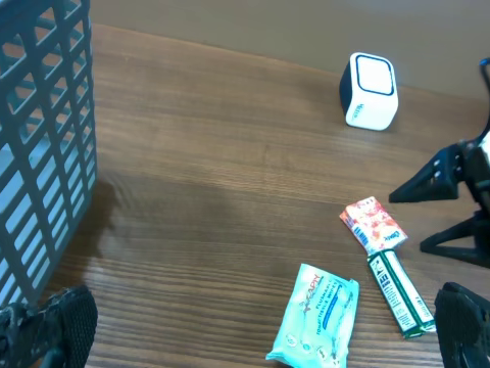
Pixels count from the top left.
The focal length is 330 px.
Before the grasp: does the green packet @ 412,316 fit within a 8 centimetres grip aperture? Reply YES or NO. YES
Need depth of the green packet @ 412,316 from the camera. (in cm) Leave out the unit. 35.5
